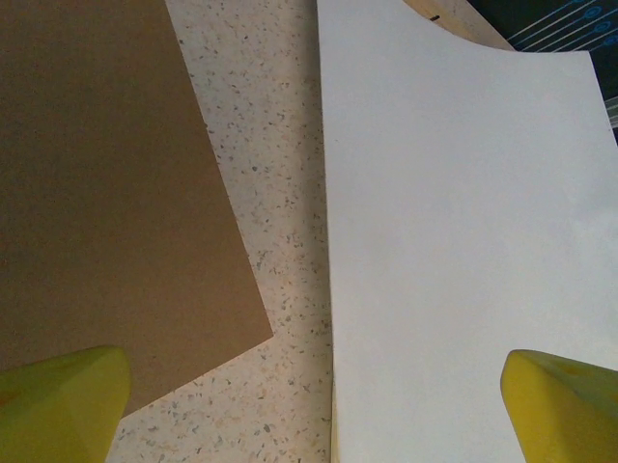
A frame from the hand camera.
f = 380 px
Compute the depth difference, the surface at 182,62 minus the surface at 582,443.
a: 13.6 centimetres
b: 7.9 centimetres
a
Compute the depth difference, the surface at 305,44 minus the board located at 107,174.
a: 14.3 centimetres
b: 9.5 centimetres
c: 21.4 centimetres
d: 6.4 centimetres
b
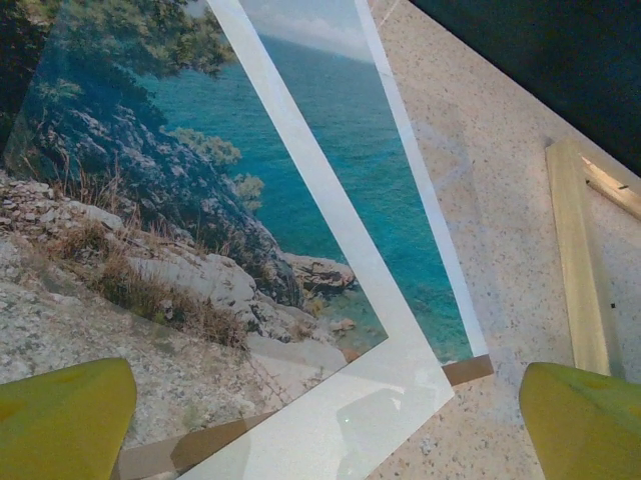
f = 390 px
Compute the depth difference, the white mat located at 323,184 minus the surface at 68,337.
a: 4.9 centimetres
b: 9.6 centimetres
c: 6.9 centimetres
b
